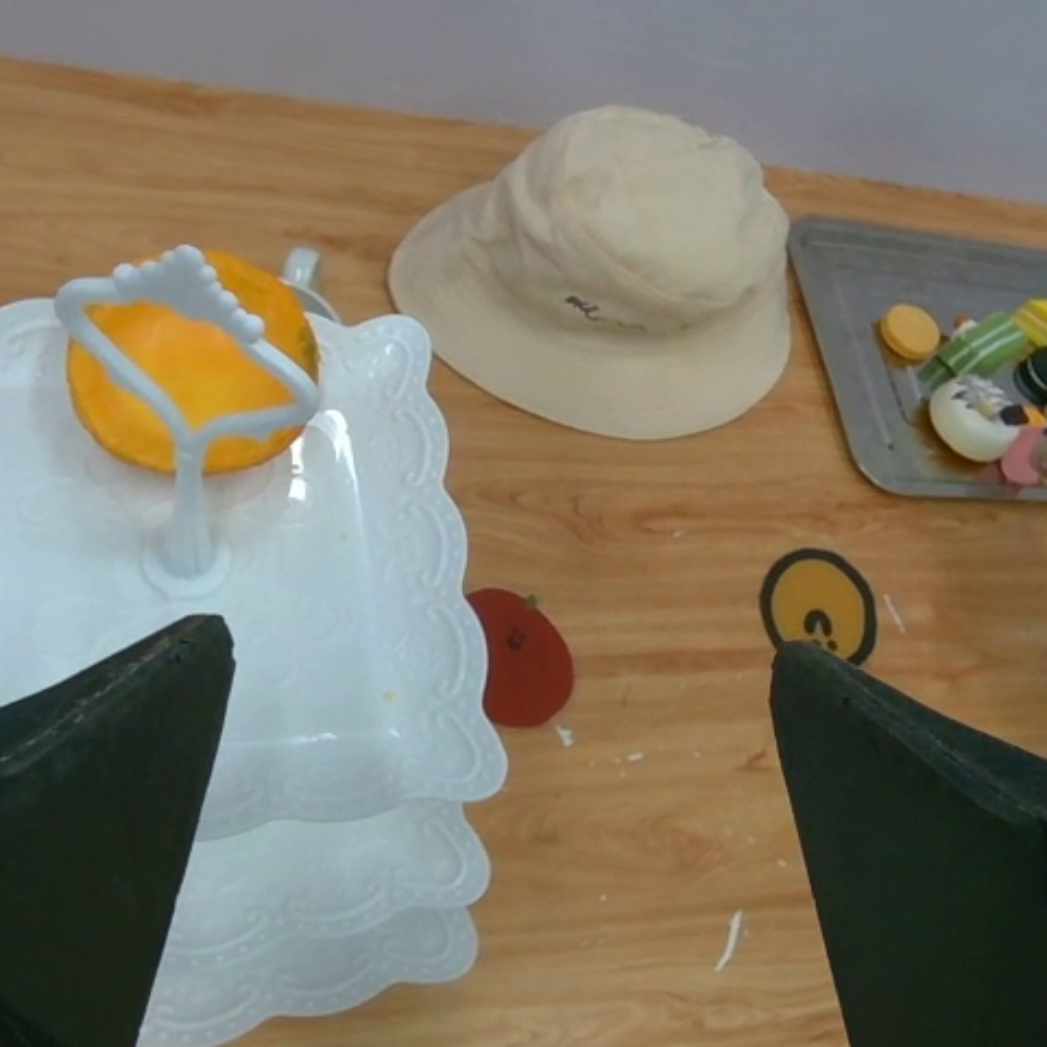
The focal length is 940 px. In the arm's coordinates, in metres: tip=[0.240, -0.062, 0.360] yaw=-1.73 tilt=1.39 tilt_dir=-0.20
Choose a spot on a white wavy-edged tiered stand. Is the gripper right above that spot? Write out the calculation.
White wavy-edged tiered stand: at (7, 579)
Where the gripper would land: (403, 791)
Error right in the picture: about -0.100 m
Error up in the picture: about 0.042 m
Picture right, in the arm's axes = (cos(yaw), sin(yaw)) = (cos(-1.73), sin(-1.73)) = (-0.159, -0.987)
Picture up, in the arm's axes = (-sin(yaw), cos(yaw)) = (0.987, -0.159)
Move = error right * picture right + error up * picture up = -0.100 * (-0.159, -0.987) + 0.042 * (0.987, -0.159) = (0.057, 0.092) m
Target = tip + move = (0.240, -0.062) + (0.057, 0.092) = (0.297, 0.030) m
Distance to move = sqrt(0.057^2 + 0.092^2) = 0.108 m
Lined up (within 0.02 m)? 0.108 >= 0.02, so no
